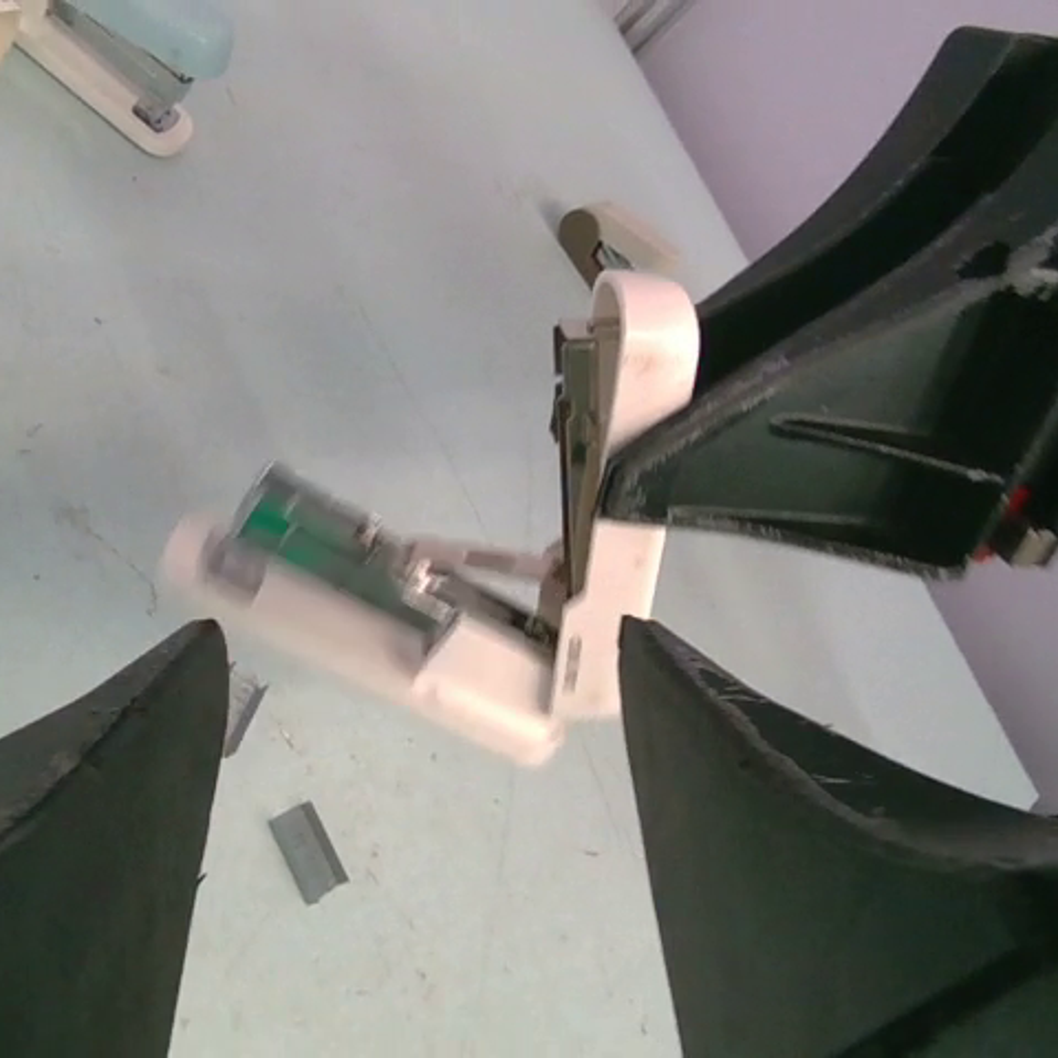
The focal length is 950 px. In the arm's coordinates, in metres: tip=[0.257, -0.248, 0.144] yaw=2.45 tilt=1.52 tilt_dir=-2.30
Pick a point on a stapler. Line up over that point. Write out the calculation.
Stapler: pixel (371, 600)
Where the gripper would land: (89, 855)
Error right in the image ≈ 0.024 m
Error up in the image ≈ 0.040 m
Image right, in the arm's axes = (cos(yaw), sin(yaw)) = (cos(2.45), sin(2.45)) = (-0.770, 0.638)
Image up, in the arm's axes = (-sin(yaw), cos(yaw)) = (-0.638, -0.770)
Move = error right · image right + error up · image up = 0.024 · (-0.770, 0.638) + 0.040 · (-0.638, -0.770) = (-0.044, -0.015) m
Goal = tip + move = (0.257, -0.248) + (-0.044, -0.015) = (0.213, -0.263) m
Distance to move = √((-0.044)² + (-0.015)²) = 0.046 m
Lined up before the move (within 0.02 m)? 0.046 ≥ 0.02, so no
